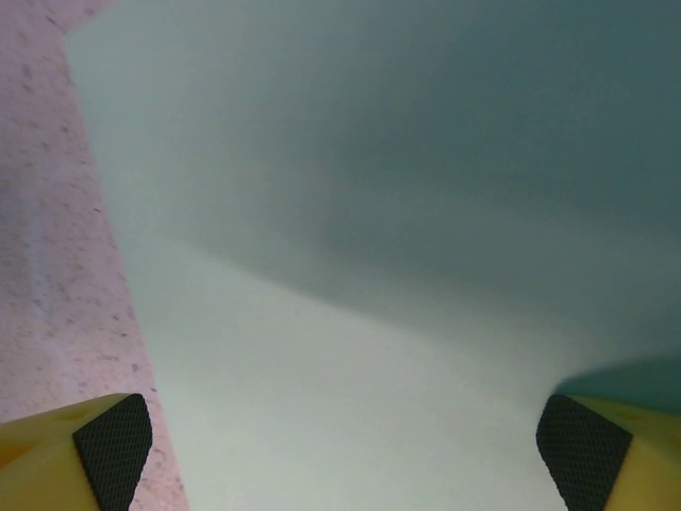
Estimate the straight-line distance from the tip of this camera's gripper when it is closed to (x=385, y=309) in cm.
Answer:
2.7

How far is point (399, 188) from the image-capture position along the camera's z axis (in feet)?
0.319

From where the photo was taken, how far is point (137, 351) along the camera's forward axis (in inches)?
6.56

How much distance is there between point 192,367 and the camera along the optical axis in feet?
0.496

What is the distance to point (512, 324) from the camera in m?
0.091

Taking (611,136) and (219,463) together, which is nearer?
(611,136)

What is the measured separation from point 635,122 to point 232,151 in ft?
0.315

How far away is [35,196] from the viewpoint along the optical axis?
18.0 cm

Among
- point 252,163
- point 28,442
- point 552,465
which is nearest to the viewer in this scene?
point 28,442

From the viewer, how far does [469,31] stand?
0.083 meters

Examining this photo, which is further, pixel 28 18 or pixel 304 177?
pixel 28 18

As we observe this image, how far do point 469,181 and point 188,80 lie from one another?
88 millimetres

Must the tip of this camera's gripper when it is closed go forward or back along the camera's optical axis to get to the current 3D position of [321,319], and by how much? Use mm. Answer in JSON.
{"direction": "forward", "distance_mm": 24}

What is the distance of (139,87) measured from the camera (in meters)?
0.133

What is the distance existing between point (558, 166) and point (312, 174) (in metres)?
0.057

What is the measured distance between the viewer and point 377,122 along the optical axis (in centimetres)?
9.6

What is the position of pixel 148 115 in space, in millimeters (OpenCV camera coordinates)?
(-63, -47, 134)

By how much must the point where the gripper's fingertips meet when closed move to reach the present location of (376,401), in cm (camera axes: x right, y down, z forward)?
(0.8, 0.4, 2.1)

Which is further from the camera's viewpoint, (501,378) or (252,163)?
(252,163)

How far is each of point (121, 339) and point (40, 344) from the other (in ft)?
0.242

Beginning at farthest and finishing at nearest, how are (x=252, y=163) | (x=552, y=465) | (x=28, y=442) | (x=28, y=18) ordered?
(x=28, y=18)
(x=252, y=163)
(x=552, y=465)
(x=28, y=442)

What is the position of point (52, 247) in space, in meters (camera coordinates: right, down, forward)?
(-0.128, -0.005, 0.182)

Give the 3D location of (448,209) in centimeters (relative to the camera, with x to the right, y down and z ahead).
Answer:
(2.4, -1.1, 9.3)

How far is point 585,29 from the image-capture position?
7.4 cm

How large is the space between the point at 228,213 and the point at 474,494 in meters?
0.102

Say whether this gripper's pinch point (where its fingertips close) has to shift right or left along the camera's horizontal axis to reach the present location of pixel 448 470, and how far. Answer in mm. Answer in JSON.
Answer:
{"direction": "right", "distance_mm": 26}

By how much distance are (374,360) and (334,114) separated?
64 millimetres
